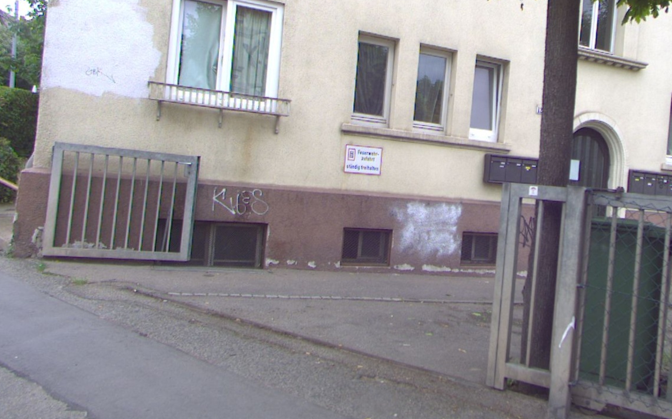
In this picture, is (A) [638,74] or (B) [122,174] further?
(A) [638,74]

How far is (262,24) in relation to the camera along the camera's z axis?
23.0ft

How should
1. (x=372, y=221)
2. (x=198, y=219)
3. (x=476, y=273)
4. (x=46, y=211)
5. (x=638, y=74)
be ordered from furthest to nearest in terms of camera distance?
(x=638, y=74) → (x=476, y=273) → (x=372, y=221) → (x=198, y=219) → (x=46, y=211)

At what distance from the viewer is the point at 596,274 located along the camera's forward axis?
324 cm

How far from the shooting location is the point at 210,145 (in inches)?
270

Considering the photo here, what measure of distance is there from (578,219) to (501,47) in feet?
17.7

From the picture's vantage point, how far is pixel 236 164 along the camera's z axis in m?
6.96

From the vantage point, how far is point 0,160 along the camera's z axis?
28.1ft

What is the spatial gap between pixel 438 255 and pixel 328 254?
1486 millimetres

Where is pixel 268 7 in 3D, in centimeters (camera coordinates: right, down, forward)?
(-79, -230, 693)

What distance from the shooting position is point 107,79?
6.49 metres

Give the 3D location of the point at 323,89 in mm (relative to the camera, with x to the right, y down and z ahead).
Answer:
(-148, -1415, 7150)

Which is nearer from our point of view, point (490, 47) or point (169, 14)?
point (169, 14)

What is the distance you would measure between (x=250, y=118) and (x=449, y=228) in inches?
114

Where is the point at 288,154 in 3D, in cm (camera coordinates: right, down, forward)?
(-55, -64, 711)

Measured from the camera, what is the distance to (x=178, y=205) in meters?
6.69

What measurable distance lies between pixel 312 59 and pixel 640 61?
17.5ft

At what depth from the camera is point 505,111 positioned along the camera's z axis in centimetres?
788

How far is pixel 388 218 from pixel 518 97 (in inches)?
101

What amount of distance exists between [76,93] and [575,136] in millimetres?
5177

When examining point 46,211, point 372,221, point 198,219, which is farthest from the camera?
point 372,221

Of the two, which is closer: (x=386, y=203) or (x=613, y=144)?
(x=386, y=203)

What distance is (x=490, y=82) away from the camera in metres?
8.28
